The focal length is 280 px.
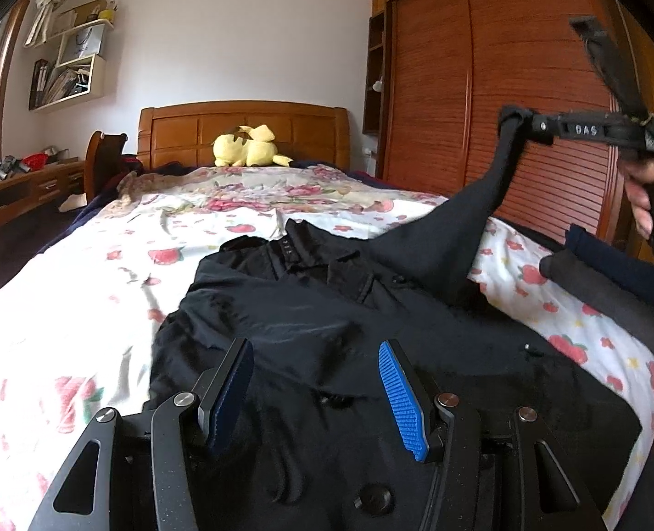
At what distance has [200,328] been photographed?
25.1 cm

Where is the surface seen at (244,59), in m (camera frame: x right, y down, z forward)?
(-0.518, -1.332, 1.452)

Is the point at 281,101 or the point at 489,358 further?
the point at 281,101

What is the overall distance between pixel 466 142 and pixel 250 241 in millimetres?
1094

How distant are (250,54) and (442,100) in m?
1.228

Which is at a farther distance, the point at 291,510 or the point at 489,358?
the point at 489,358

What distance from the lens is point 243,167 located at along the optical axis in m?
1.379

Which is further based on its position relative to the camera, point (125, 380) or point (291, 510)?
point (125, 380)

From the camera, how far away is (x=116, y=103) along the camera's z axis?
4.078 ft

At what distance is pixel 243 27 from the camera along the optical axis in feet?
4.451

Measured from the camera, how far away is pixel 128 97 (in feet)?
4.144

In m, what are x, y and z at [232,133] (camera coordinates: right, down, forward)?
(-0.534, -0.757, 1.458)

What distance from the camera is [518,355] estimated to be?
20.7 cm

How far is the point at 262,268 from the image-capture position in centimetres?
37.9

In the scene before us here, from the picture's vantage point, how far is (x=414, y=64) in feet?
4.274

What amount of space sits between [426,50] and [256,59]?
3.468 feet

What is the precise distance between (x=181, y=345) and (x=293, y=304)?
0.125 meters
